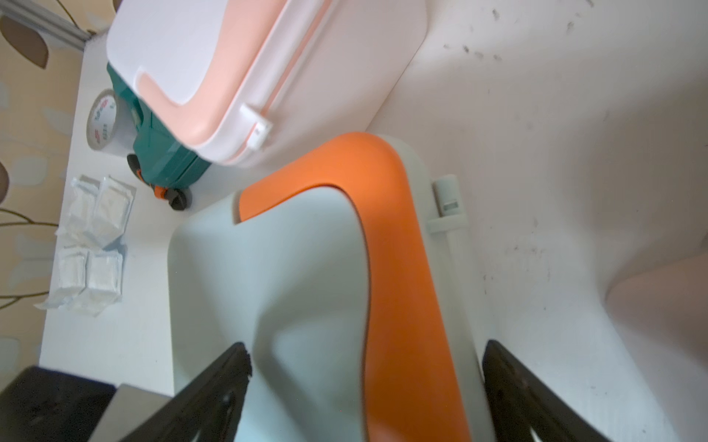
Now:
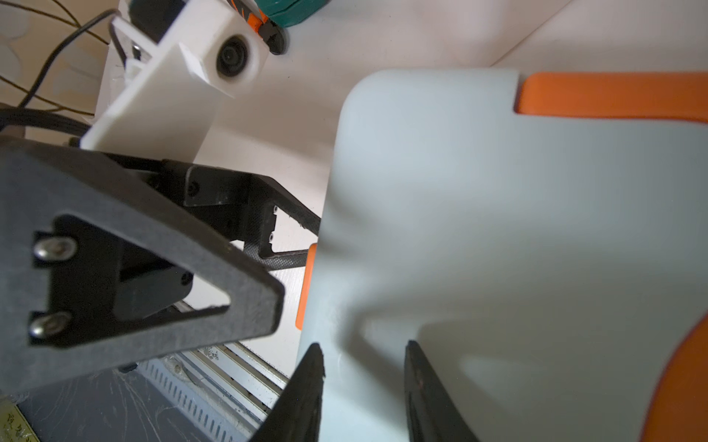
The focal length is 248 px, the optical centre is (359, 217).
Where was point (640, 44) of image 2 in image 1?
[421, 146]
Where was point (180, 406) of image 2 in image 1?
out of view
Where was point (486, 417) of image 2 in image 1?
out of view
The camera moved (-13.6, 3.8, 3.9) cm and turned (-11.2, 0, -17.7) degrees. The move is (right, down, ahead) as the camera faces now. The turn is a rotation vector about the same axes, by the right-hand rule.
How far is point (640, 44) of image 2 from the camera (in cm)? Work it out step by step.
Same point in image 1: (421, 146)
Lens distortion: small, but non-square pixels can throw off triangulation
Estimated depth ≈ 19.7 cm
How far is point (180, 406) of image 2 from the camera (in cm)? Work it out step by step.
Same point in image 1: out of view, so can't triangulate
Estimated depth ≈ 34.8 cm
